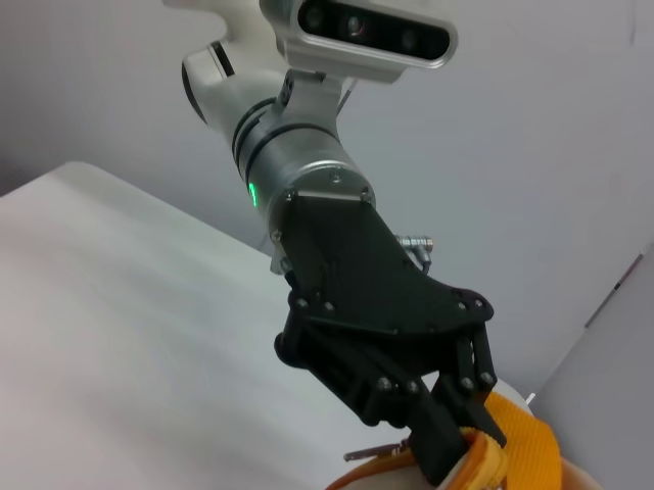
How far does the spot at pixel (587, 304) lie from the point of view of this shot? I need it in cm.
87.5 cm
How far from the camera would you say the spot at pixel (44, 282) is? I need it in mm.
500 mm
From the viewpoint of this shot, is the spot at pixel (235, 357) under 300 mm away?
no
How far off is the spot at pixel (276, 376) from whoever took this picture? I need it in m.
0.565 m
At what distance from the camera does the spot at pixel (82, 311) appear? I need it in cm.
49.4 cm
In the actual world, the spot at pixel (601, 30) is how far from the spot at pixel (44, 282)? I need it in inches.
26.1 in
